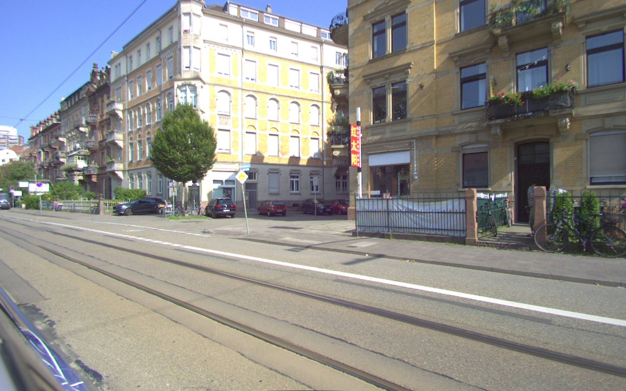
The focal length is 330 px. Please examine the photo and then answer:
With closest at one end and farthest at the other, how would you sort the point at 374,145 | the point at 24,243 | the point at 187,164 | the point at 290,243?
1. the point at 290,243
2. the point at 24,243
3. the point at 374,145
4. the point at 187,164

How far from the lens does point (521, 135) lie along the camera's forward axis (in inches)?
542

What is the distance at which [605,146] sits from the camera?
12238mm

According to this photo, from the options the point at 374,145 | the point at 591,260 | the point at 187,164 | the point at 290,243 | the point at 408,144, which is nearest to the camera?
the point at 591,260

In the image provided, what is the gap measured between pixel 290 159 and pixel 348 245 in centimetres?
2712

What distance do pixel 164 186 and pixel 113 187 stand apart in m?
14.1

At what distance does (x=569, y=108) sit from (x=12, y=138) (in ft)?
162

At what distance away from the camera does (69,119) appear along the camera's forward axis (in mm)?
58017

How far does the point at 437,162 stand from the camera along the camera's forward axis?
1605 centimetres

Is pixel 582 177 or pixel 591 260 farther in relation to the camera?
pixel 582 177

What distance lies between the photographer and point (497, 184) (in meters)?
14.4

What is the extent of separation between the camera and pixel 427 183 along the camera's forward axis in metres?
16.2

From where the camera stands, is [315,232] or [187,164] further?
[187,164]

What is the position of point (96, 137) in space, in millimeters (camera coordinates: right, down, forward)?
(-31240, -8140, 48085)

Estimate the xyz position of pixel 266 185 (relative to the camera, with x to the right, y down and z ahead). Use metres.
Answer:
(-4.50, -0.90, 35.16)

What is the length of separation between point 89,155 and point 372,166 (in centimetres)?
4943

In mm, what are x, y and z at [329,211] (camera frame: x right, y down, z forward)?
(2039, 1553, 30983)

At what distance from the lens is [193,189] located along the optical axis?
29.4 meters

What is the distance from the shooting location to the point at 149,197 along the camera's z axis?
121 ft

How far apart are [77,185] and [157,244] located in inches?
1891

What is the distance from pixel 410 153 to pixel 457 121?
262 cm

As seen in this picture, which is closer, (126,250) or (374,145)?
(126,250)

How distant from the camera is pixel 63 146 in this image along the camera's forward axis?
60195 mm
